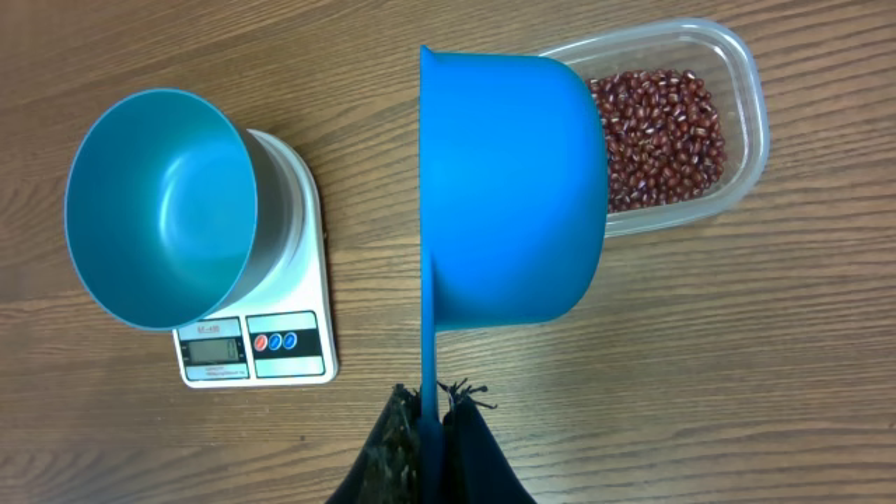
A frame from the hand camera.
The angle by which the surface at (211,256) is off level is 9°.
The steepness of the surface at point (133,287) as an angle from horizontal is 73°.
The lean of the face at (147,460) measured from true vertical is 90°.
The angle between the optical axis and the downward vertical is 14°.
